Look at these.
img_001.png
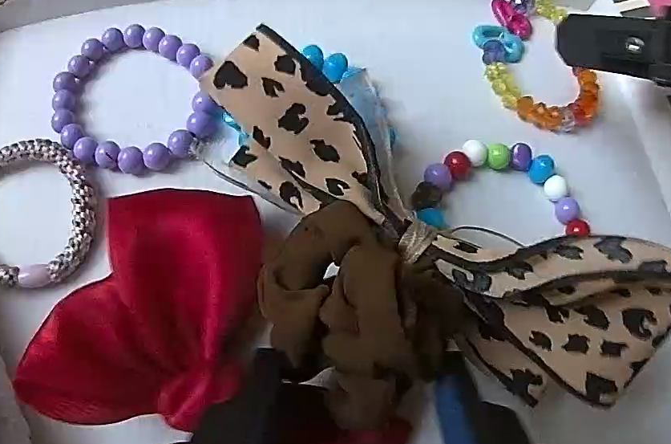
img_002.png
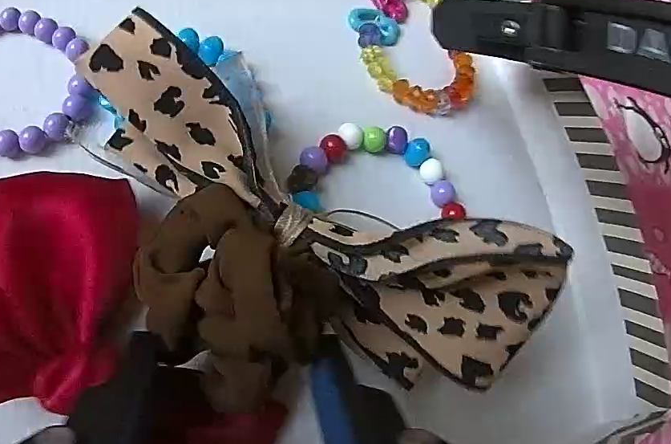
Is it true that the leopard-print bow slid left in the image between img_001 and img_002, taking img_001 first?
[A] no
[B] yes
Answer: [B] yes
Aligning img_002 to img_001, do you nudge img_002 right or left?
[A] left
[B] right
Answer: [B] right
